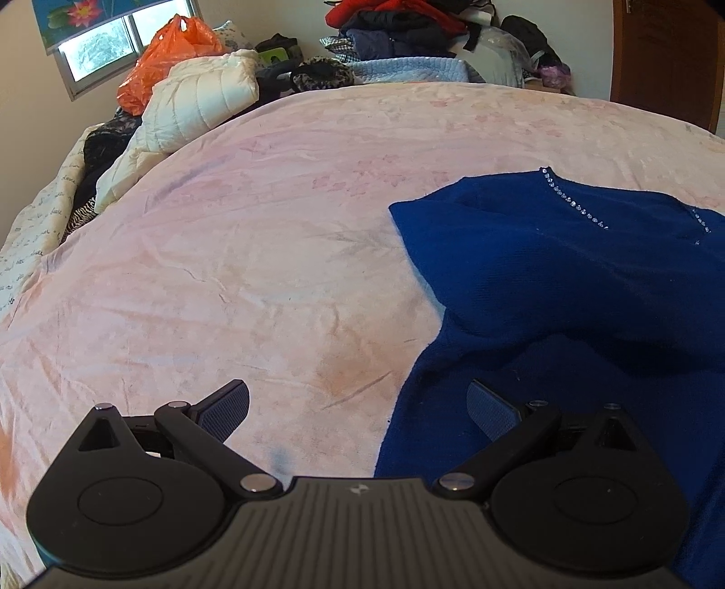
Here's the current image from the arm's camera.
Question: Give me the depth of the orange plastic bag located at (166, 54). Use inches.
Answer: 28.0 inches.

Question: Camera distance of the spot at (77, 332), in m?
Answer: 0.264 metres.

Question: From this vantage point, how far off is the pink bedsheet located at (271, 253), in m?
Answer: 0.279 metres.

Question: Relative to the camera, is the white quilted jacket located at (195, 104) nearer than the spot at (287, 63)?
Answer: Yes.

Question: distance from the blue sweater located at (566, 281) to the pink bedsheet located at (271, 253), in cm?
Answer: 22.3 centimetres.

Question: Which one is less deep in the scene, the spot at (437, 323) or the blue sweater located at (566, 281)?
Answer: The blue sweater located at (566, 281).

